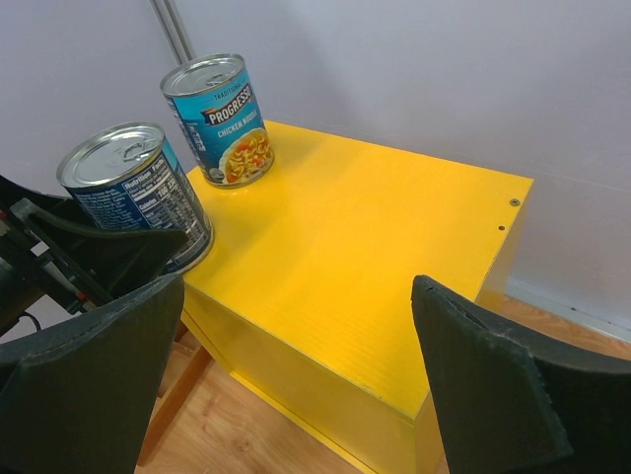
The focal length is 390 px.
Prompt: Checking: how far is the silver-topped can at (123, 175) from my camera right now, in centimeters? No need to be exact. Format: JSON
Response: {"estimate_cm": 27}

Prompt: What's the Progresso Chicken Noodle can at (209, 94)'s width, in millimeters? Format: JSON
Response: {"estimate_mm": 76}

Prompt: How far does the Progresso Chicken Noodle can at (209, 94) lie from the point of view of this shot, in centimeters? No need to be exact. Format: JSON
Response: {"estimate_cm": 34}

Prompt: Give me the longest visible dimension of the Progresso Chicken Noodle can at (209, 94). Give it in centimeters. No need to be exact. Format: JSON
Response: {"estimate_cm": 14}

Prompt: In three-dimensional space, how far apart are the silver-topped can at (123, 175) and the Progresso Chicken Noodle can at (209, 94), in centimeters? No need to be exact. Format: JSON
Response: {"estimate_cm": 12}

